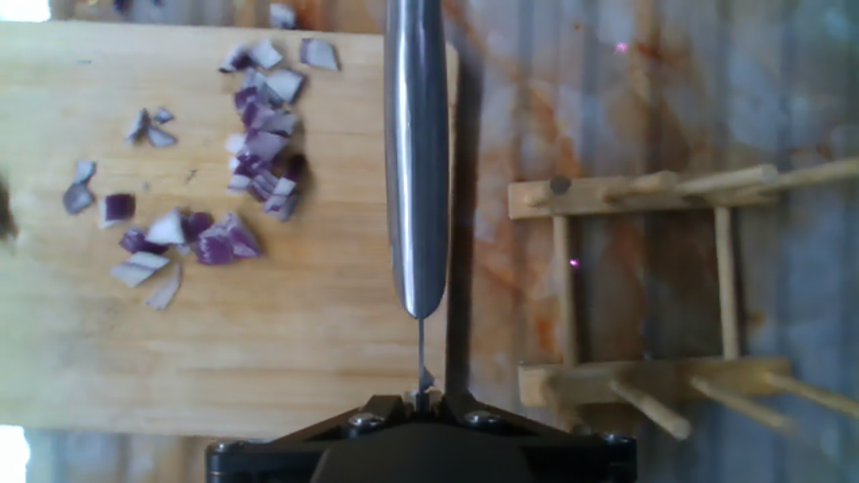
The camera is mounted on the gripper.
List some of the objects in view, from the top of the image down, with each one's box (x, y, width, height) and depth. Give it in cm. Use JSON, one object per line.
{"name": "wooden cutting board", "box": [0, 23, 417, 414], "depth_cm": 35.2}
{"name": "chopped red onion piece", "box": [299, 39, 41, 32], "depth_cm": 34.5}
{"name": "chopped red onion piece", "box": [250, 39, 33, 31], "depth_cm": 34.6}
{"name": "chopped red onion piece", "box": [219, 46, 33, 26], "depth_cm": 34.5}
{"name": "chopped red onion piece", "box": [267, 70, 38, 35], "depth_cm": 34.7}
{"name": "chopped red onion piece", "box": [125, 109, 25, 35], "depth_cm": 34.9}
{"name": "chopped red onion piece", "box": [260, 111, 38, 26], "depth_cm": 34.4}
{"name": "chopped red onion piece", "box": [146, 126, 31, 22], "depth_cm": 34.8}
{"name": "chopped red onion piece", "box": [244, 130, 45, 31], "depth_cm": 33.7}
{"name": "wooden dish rack", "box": [509, 158, 350, 282], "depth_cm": 35.4}
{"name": "chopped red onion piece", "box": [72, 160, 25, 24], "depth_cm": 34.8}
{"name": "chopped red onion piece", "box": [63, 182, 31, 33], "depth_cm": 34.8}
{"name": "chopped red onion piece", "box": [99, 193, 37, 36], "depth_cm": 34.8}
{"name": "chopped red onion piece", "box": [146, 208, 39, 36], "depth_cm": 34.5}
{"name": "chopped red onion piece", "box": [181, 212, 32, 32], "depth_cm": 34.8}
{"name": "chopped red onion piece", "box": [119, 227, 50, 28], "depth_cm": 34.8}
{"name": "chopped red onion piece", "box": [110, 252, 59, 35], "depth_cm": 34.8}
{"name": "chopped red onion piece", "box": [145, 263, 38, 48], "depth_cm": 35.0}

